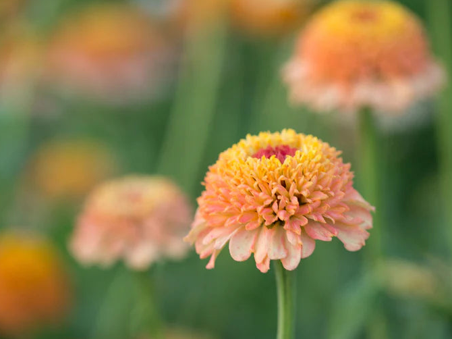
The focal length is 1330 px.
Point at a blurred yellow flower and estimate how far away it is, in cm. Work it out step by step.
Pixel: (362, 58)
Edge pixels: (287, 65), (431, 55)
Apparent span = sqrt((431 - 287)^2 + (65 - 55)^2) = 144 px
True span ≈ 6.3 cm
Distance from the camera = focal length * true span / apparent span = 1330 * 6.3 / 144 = 58.2 cm
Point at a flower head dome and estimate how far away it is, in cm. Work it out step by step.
Pixel: (278, 201)
Edge pixels: (196, 212), (357, 192)
Apparent span = sqrt((357 - 196)^2 + (212 - 192)^2) = 162 px
True span ≈ 5.3 cm
Distance from the camera = focal length * true span / apparent span = 1330 * 5.3 / 162 = 43.5 cm
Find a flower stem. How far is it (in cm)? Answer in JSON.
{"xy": [155, 331], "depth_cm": 58.0}
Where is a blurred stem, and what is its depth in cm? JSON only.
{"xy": [450, 132], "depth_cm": 66.4}
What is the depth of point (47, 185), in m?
0.952
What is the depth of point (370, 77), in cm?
57.5
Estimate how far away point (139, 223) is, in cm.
55.7
